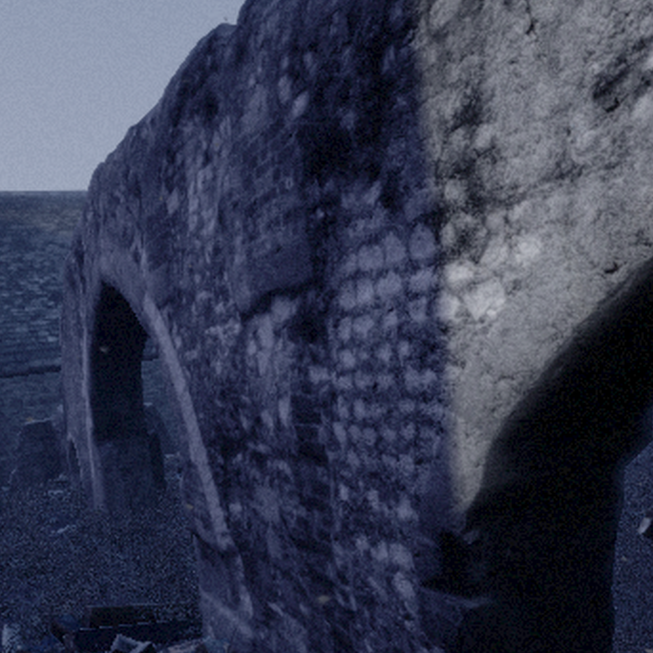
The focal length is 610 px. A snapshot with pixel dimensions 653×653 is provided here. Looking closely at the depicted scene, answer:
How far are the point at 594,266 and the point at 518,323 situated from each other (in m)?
0.28

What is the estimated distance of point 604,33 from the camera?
1.72 meters

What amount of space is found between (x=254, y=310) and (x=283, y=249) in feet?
1.62

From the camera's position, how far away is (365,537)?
2742mm

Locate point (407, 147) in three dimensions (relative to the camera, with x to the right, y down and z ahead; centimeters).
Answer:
(26, -62, 235)

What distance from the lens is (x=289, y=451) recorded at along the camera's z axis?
335 cm

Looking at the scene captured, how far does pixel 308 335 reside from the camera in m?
3.01

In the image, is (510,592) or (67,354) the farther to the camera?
(67,354)

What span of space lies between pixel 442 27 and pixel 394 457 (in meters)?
1.52

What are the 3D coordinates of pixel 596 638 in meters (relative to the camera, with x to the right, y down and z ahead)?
(1.06, 1.26, 2.52)

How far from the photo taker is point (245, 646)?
4108mm

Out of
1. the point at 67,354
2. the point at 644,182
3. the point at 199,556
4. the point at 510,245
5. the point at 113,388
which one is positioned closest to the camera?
the point at 644,182

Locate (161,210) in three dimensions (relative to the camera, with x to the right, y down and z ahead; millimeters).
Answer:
(-1289, -874, 4677)

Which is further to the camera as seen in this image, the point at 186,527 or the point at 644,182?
the point at 186,527

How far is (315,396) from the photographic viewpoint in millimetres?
3028

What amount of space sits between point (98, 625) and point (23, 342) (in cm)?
1200

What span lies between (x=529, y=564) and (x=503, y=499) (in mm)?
327

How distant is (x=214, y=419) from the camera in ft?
13.7

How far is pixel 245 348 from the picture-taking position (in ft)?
12.0

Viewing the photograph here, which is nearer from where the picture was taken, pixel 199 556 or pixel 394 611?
pixel 394 611

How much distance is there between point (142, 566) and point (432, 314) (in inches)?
228

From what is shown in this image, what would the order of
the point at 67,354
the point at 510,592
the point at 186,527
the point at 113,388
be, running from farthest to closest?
the point at 67,354 → the point at 113,388 → the point at 186,527 → the point at 510,592

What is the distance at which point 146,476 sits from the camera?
903cm
